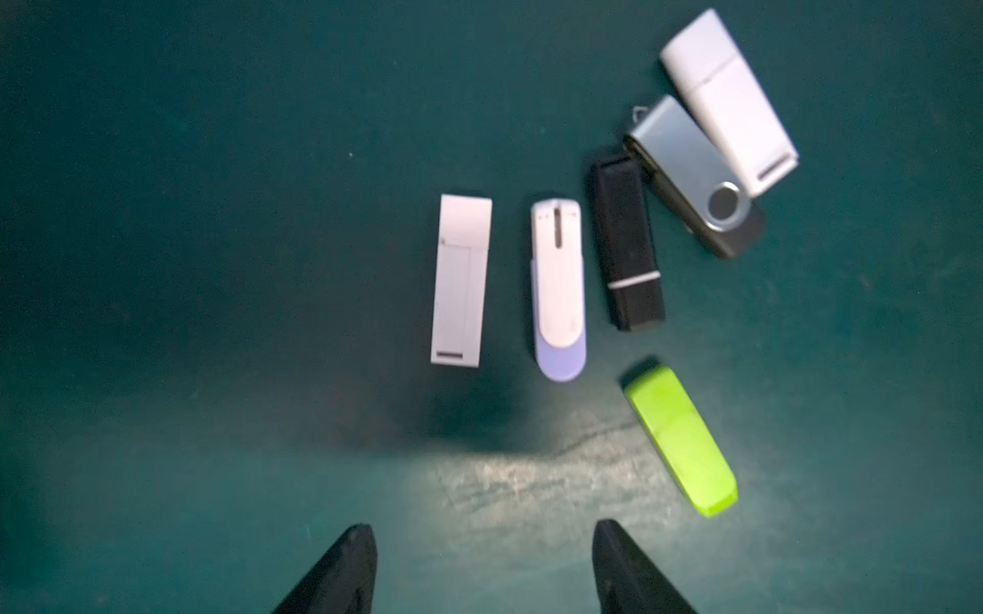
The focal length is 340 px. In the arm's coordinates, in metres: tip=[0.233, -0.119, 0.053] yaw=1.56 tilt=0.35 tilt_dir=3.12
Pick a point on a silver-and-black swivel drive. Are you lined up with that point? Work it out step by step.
Silver-and-black swivel drive: pixel (695, 175)
Spot straight below the gripper: (487, 440)
Gap right in the image ≈ 0.072 m
Gap up in the image ≈ 0.094 m
Image right, in the arm's axes = (cos(yaw), sin(yaw)) = (cos(1.56), sin(1.56)) = (0.011, 1.000)
Image up, in the arm's axes = (-sin(yaw), cos(yaw)) = (-1.000, 0.011)
Move = gap right · image right + gap up · image up = 0.072 · (0.011, 1.000) + 0.094 · (-1.000, 0.011) = (-0.093, 0.073) m
Goal = tip + move = (0.233, -0.119) + (-0.093, 0.073) = (0.140, -0.046) m
Distance to move = √((-0.093)² + 0.073²) = 0.118 m
Lined up (within 0.02 m)? 0.118 ≥ 0.02, so no
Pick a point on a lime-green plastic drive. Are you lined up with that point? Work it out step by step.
Lime-green plastic drive: pixel (682, 441)
Spot straight below the gripper: (487, 440)
Gap right in the image ≈ 0.075 m
Gap up in the image ≈ 0.003 m
Image right, in the arm's axes = (cos(yaw), sin(yaw)) = (cos(1.56), sin(1.56)) = (0.011, 1.000)
Image up, in the arm's axes = (-sin(yaw), cos(yaw)) = (-1.000, 0.011)
Move = gap right · image right + gap up · image up = 0.075 · (0.011, 1.000) + 0.003 · (-1.000, 0.011) = (-0.002, 0.075) m
Goal = tip + move = (0.233, -0.119) + (-0.002, 0.075) = (0.231, -0.044) m
Distance to move = √((-0.002)² + 0.075²) = 0.075 m
Lined up (within 0.02 m)? 0.075 ≥ 0.02, so no
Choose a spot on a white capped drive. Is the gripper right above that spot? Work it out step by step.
White capped drive: pixel (728, 101)
Spot straight below the gripper: (487, 440)
Gap right in the image ≈ 0.082 m
Gap up in the image ≈ 0.116 m
Image right, in the arm's axes = (cos(yaw), sin(yaw)) = (cos(1.56), sin(1.56)) = (0.011, 1.000)
Image up, in the arm's axes = (-sin(yaw), cos(yaw)) = (-1.000, 0.011)
Move = gap right · image right + gap up · image up = 0.082 · (0.011, 1.000) + 0.116 · (-1.000, 0.011) = (-0.115, 0.083) m
Goal = tip + move = (0.233, -0.119) + (-0.115, 0.083) = (0.118, -0.036) m
Distance to move = √((-0.115)² + 0.083²) = 0.142 m
Lined up (within 0.02 m)? 0.142 ≥ 0.02, so no
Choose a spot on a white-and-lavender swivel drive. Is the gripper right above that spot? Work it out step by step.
White-and-lavender swivel drive: pixel (559, 290)
Spot straight below the gripper: (487, 440)
Gap right in the image ≈ 0.026 m
Gap up in the image ≈ 0.056 m
Image right, in the arm's axes = (cos(yaw), sin(yaw)) = (cos(1.56), sin(1.56)) = (0.011, 1.000)
Image up, in the arm's axes = (-sin(yaw), cos(yaw)) = (-1.000, 0.011)
Move = gap right · image right + gap up · image up = 0.026 · (0.011, 1.000) + 0.056 · (-1.000, 0.011) = (-0.056, 0.027) m
Goal = tip + move = (0.233, -0.119) + (-0.056, 0.027) = (0.177, -0.092) m
Distance to move = √((-0.056)² + 0.027²) = 0.062 m
Lined up (within 0.02 m)? 0.062 ≥ 0.02, so no
